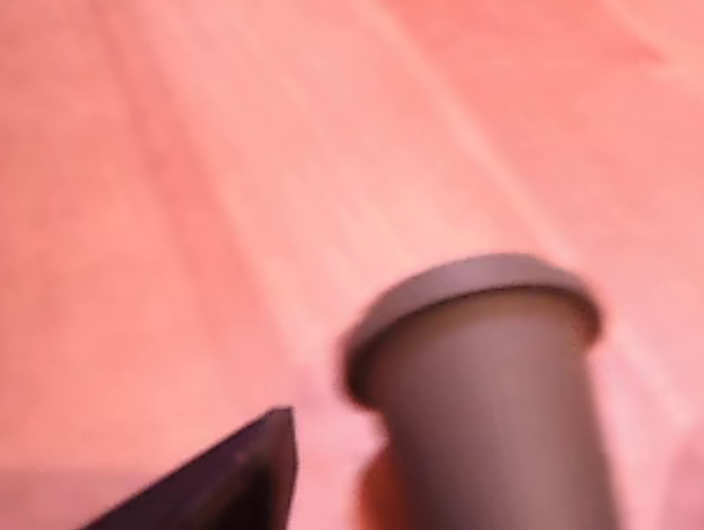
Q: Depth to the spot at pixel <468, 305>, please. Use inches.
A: 4.9 in.
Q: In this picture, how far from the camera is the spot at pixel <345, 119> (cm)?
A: 20.4 cm.
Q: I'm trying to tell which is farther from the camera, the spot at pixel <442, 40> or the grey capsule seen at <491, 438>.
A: The spot at pixel <442, 40>.
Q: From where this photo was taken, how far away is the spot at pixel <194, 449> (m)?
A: 0.156 m.
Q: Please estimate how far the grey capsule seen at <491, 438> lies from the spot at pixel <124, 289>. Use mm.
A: 81 mm.
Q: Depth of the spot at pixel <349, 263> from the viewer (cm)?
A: 17.8 cm.
